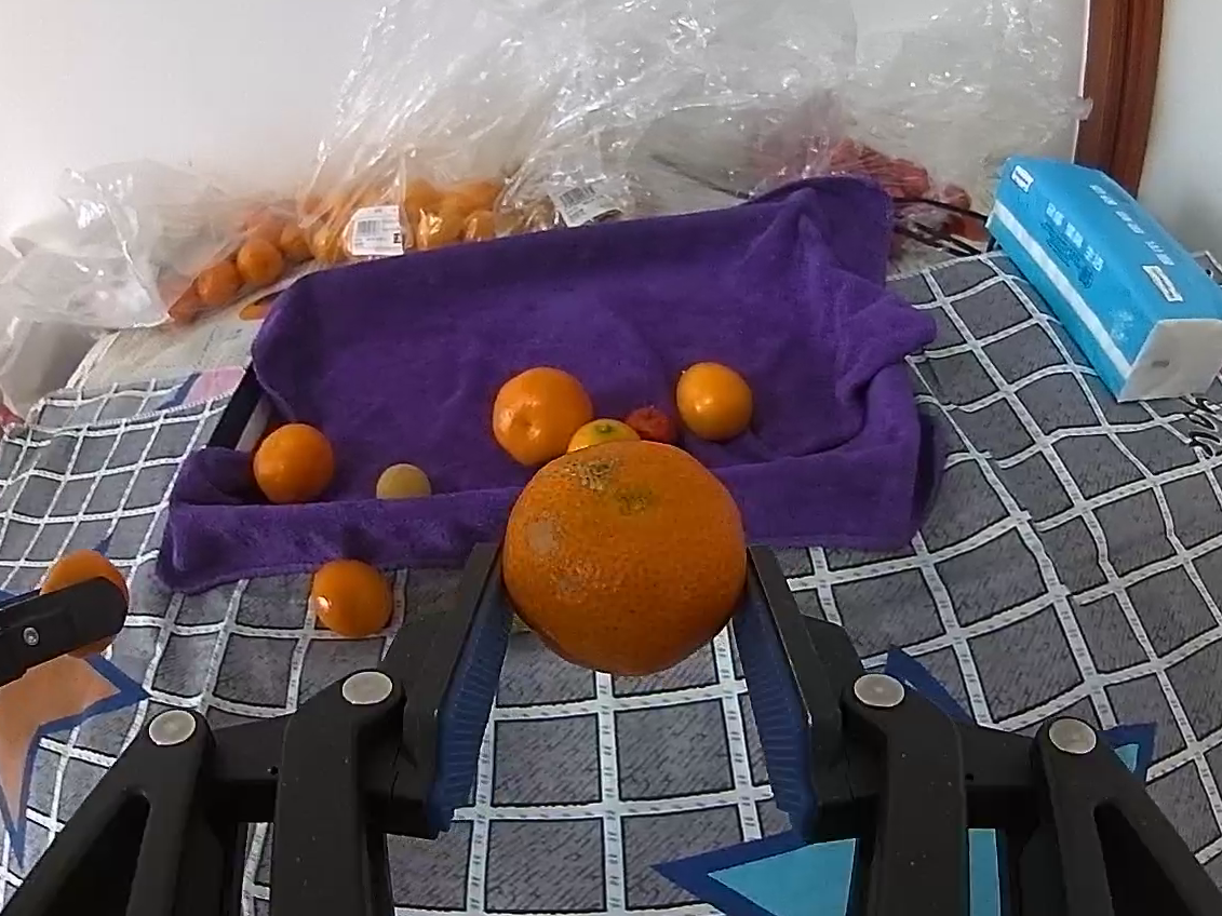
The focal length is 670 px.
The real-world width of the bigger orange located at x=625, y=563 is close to 3.9 cm.
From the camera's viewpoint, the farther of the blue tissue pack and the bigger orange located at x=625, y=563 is the blue tissue pack.
